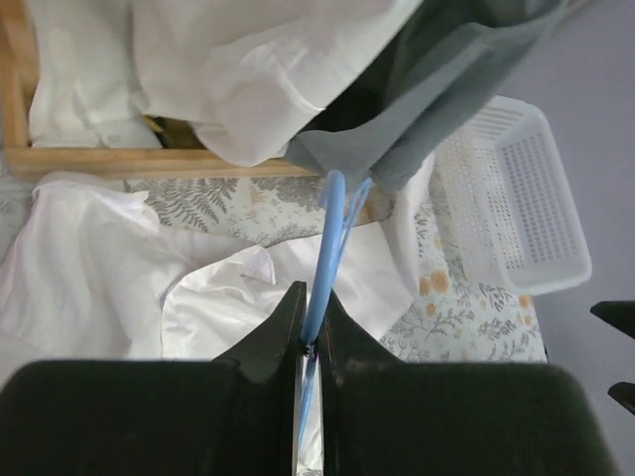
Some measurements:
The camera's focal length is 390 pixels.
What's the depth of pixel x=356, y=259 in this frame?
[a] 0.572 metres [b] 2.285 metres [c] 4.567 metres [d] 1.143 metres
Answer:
a
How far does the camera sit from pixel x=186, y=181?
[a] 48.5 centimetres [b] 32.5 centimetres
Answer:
a
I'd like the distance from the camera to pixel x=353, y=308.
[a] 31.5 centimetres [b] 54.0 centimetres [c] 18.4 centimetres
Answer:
b
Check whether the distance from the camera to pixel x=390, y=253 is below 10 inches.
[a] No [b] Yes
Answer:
a
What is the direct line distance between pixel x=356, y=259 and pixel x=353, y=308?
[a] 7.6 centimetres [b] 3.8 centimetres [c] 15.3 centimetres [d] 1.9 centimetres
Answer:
a
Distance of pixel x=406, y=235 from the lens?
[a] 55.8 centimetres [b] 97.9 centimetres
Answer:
a
